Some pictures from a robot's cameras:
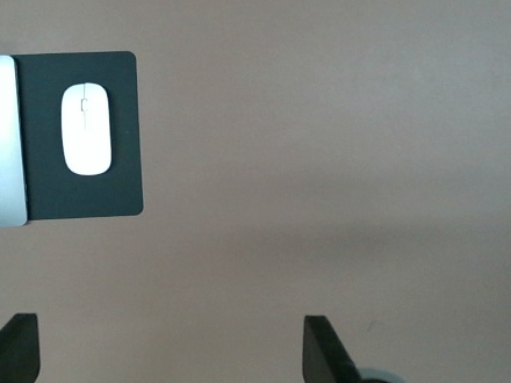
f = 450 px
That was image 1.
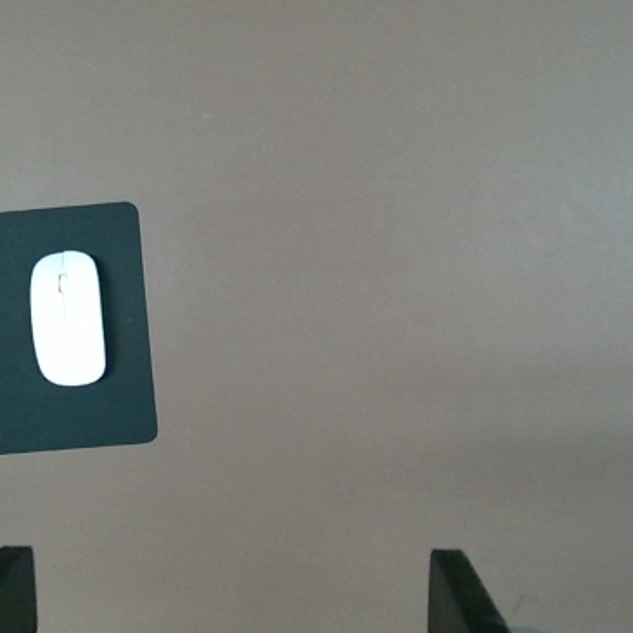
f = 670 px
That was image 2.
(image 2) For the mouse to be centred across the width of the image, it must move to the right.
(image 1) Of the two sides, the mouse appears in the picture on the left.
